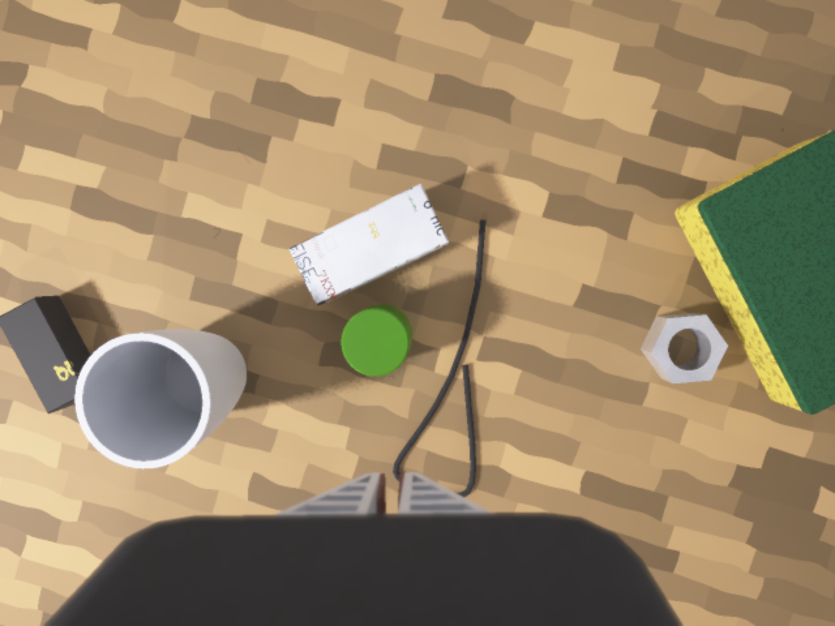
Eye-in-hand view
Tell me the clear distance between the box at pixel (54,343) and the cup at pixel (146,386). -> 28 mm.
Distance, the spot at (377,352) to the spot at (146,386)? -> 118 mm.
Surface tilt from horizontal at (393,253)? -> 0 deg.
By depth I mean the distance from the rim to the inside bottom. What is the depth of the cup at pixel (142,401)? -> 68 mm.
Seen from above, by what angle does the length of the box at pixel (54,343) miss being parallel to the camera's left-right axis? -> 63 deg.
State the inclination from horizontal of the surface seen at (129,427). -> 87 deg.
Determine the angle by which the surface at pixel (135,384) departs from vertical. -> 6 deg.
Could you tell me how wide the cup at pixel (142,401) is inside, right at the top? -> 50 mm.
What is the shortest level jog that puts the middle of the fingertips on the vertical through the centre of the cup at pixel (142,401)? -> 109 mm.
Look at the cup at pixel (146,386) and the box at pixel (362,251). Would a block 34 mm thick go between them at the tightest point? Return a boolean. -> True
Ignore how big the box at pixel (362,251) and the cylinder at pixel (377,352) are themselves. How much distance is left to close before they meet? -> 12 mm.
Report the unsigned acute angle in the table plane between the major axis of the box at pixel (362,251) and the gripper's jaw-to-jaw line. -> 25 deg.
